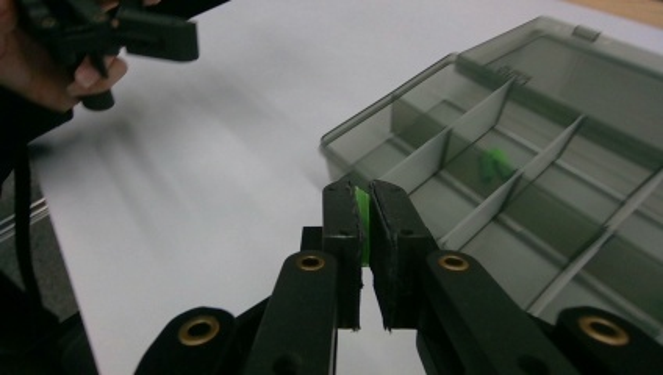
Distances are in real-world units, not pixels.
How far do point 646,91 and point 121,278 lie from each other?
402 mm

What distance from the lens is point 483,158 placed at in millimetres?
197

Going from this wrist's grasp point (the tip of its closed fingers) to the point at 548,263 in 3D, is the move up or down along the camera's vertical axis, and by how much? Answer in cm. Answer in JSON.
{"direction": "down", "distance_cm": 3.7}

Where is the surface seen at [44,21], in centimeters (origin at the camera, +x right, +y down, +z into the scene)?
(-15.0, -8.7, 17.8)

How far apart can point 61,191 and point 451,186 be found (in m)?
0.303

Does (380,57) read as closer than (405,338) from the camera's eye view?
No

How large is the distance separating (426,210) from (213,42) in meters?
0.307

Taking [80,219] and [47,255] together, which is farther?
[47,255]

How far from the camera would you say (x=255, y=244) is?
0.222m

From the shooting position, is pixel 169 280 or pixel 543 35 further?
pixel 543 35

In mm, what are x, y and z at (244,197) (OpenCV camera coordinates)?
(-62, 8, 247)

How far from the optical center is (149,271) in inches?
8.65

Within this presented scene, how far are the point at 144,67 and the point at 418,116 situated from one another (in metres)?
0.310

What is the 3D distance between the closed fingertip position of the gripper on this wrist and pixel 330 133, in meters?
0.113

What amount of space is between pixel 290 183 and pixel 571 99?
22.7cm

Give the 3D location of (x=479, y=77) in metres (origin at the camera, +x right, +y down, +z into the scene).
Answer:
(0.107, -0.079, 0.244)

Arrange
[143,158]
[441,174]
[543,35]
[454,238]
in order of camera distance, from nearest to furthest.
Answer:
[454,238] → [441,174] → [143,158] → [543,35]

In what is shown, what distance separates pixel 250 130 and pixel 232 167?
0.041 m

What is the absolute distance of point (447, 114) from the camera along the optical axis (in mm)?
271

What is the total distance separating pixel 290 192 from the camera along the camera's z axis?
244mm

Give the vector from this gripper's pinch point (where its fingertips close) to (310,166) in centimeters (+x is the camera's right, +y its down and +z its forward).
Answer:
(-2.4, -2.2, 14.5)

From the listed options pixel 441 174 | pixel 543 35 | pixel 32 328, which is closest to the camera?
pixel 441 174

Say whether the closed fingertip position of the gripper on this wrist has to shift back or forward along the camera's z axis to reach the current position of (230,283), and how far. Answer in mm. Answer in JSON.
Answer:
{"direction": "forward", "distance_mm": 96}

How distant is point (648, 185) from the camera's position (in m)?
0.178

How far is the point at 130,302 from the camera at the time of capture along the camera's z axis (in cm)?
20.8

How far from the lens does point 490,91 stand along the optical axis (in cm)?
24.5

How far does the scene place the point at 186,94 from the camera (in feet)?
1.085
